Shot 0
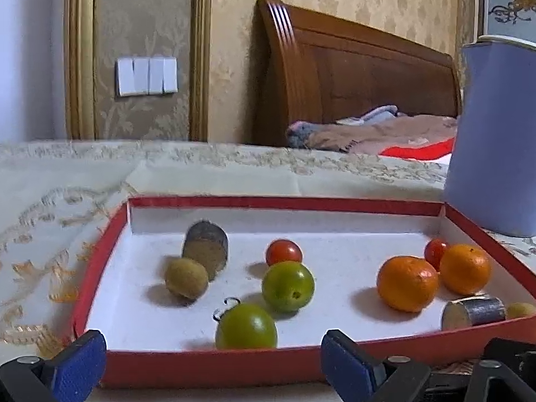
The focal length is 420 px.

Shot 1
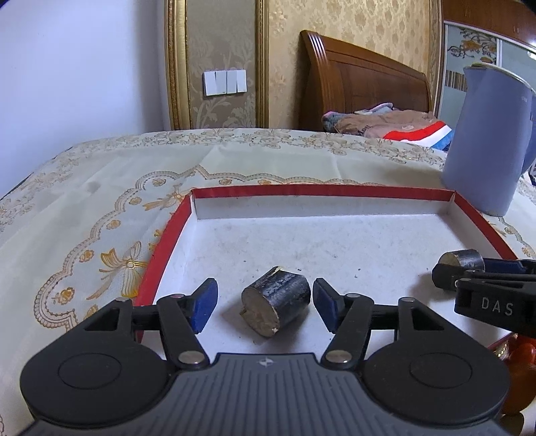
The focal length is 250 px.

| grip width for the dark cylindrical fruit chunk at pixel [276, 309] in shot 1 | 0.033 m |
